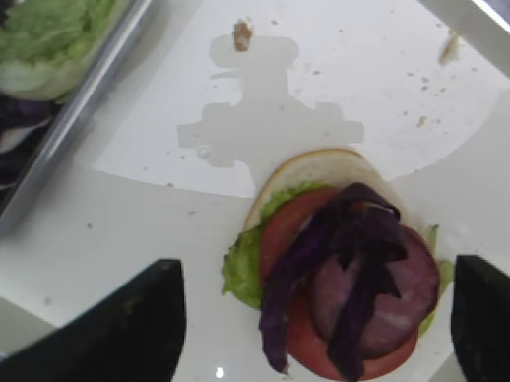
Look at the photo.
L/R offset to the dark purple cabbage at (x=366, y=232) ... right by 2 centimetres
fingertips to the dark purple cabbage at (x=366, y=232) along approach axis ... 6 centimetres
